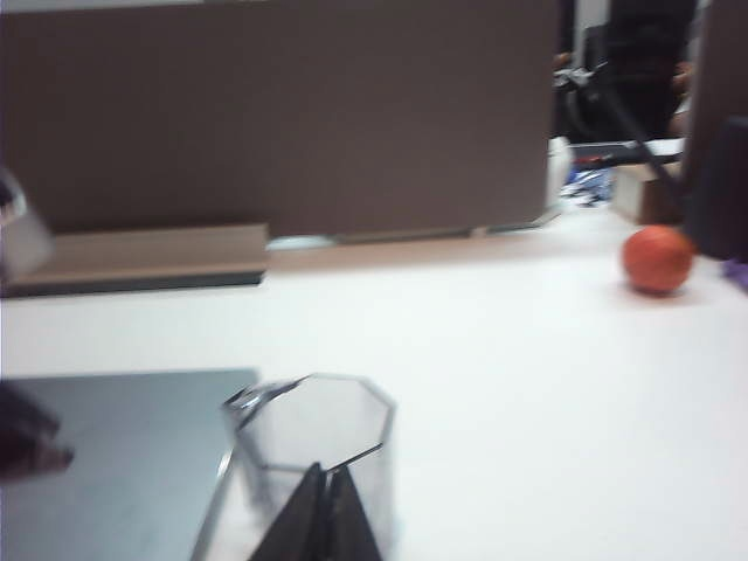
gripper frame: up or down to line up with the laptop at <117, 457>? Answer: down
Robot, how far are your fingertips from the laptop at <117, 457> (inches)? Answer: 13.3 inches
